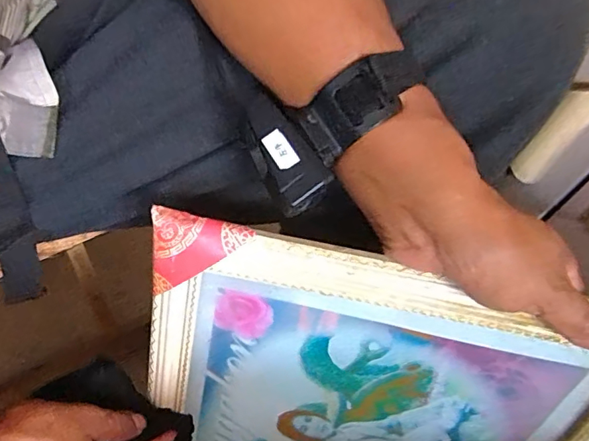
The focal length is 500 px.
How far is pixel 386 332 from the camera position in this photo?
1.166 feet

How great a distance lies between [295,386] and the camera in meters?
0.397

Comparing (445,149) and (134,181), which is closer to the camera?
(445,149)

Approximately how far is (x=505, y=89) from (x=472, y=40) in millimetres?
38

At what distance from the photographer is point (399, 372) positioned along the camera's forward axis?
0.380 m

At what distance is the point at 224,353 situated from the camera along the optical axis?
0.384 meters

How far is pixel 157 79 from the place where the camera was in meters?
0.343

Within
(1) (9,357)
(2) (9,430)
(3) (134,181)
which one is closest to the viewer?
(2) (9,430)

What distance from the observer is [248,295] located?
348 mm

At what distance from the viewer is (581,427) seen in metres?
0.386

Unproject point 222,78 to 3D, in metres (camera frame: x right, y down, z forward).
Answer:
(-0.049, -0.093, 0.342)

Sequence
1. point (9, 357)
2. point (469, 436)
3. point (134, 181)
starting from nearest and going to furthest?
point (134, 181)
point (469, 436)
point (9, 357)

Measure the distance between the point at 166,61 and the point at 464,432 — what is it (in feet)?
1.192

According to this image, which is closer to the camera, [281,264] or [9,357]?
[281,264]

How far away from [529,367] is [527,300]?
9.4cm

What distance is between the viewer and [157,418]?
15.03 inches

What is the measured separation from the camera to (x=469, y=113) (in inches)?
13.93

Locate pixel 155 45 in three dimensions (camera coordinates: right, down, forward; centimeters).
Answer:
(-9.7, -11.9, 35.1)

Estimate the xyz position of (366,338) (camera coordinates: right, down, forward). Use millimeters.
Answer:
(51, 86, 361)

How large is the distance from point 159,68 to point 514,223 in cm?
24.1

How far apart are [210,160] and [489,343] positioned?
22.5 centimetres

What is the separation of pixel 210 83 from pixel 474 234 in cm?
19.1

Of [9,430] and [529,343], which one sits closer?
[9,430]
